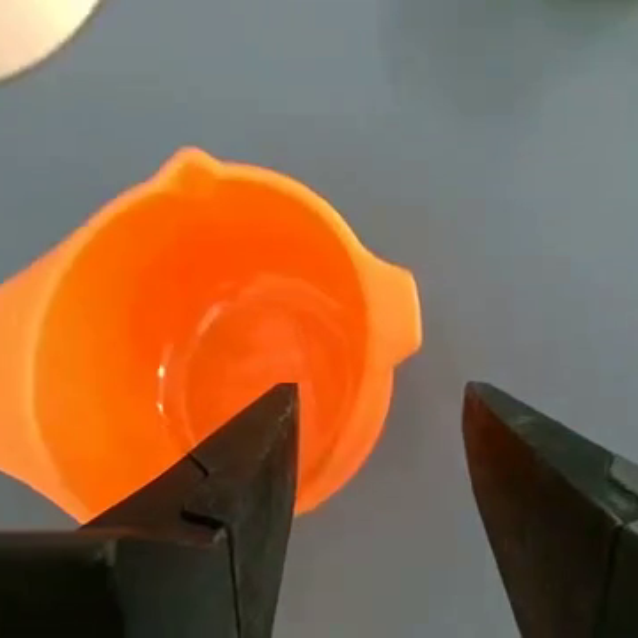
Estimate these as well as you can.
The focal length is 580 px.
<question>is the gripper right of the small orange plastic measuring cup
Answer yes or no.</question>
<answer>Yes</answer>
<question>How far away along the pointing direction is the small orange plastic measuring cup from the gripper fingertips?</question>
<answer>About 0.046 m.</answer>
